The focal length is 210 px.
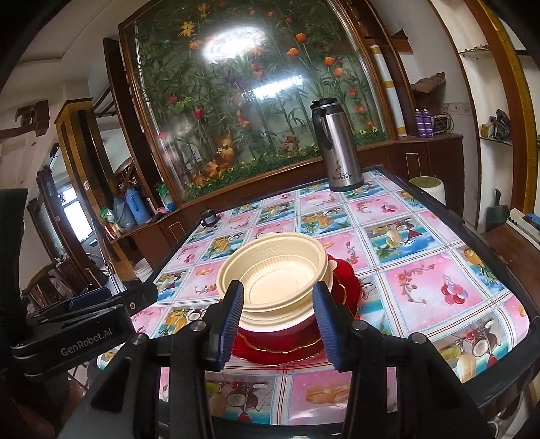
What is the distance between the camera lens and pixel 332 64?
110.6 cm

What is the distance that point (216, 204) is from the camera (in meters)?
1.60

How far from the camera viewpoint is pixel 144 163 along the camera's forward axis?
1.53 metres

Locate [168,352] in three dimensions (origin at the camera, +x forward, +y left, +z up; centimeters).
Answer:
(6.5, 4.3, -4.8)

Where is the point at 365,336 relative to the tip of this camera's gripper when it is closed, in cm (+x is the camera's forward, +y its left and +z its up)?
(-6.0, -3.5, -0.5)

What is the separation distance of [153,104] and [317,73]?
1.35 meters

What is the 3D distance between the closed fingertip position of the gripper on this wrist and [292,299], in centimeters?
8.1

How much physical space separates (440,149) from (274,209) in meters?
1.35

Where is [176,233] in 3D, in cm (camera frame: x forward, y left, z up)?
(167.3, 86.3, -0.7)

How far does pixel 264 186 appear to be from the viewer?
58.98 inches

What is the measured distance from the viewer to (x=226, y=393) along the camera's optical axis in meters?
0.20

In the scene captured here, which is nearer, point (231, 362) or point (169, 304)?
point (231, 362)

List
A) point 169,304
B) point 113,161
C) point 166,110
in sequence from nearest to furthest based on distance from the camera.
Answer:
point 169,304
point 166,110
point 113,161

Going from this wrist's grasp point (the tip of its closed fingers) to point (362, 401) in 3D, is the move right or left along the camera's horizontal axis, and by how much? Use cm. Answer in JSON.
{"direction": "right", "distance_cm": 2.4}

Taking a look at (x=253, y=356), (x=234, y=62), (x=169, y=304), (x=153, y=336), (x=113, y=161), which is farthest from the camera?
(x=113, y=161)

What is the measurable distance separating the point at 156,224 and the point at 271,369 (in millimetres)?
1695

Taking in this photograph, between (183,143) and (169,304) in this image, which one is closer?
(169,304)

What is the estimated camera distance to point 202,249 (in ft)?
2.07

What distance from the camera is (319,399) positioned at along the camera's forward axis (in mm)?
164

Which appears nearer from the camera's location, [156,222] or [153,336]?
[153,336]

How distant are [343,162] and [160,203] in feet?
5.40

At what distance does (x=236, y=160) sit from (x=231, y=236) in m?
1.05

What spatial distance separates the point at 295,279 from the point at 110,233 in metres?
2.30

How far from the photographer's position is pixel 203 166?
153.8cm

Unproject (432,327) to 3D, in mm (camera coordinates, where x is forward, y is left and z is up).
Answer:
(179, -191, -115)

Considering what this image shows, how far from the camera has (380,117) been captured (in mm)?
1246

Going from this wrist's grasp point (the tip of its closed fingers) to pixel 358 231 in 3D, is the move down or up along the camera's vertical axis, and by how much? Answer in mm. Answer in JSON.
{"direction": "up", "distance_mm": 38}
